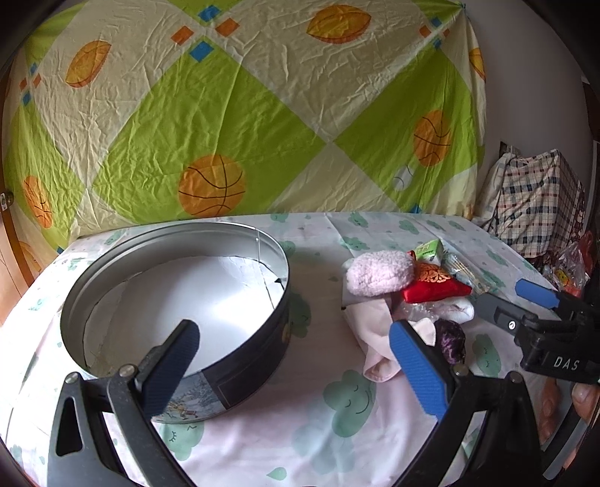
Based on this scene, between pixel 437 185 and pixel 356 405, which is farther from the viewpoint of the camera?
pixel 437 185

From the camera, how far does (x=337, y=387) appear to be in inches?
6.87

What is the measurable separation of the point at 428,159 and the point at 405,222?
0.638 feet

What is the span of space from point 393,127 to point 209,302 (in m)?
0.536

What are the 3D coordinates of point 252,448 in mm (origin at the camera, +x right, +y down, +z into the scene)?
(-31, 145, 125)

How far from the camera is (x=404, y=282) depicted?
20.2cm

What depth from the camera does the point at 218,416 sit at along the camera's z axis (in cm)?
14.7

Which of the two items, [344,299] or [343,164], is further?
[343,164]

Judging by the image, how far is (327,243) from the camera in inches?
16.01

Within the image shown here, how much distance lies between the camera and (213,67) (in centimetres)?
30.3

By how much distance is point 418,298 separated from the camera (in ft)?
0.645

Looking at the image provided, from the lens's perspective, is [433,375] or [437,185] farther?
[437,185]

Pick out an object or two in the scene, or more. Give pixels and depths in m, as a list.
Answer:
- pouch (431, 286): 0.197 m
- round dark tin (176, 310): 0.246 m

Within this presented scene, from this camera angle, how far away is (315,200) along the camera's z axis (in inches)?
20.71

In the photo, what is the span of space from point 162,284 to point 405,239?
446 mm

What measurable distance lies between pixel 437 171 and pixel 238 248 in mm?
556

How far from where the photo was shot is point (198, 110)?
0.345 meters

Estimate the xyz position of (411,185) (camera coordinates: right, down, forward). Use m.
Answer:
(0.312, -0.186, 0.528)
